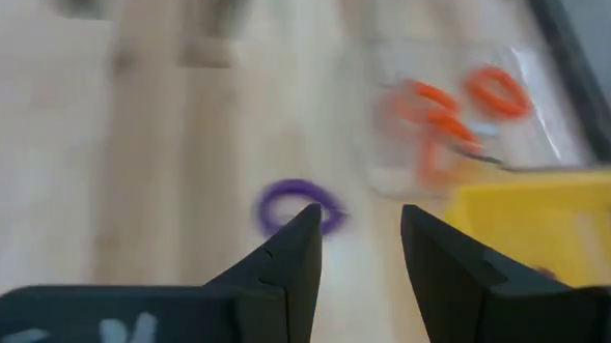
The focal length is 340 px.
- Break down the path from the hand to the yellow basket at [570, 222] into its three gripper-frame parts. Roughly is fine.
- Right 0.17 meters, down 0.08 meters, forward 0.13 meters
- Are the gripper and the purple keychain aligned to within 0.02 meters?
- No
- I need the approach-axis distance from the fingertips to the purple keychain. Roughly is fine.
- 0.10 meters
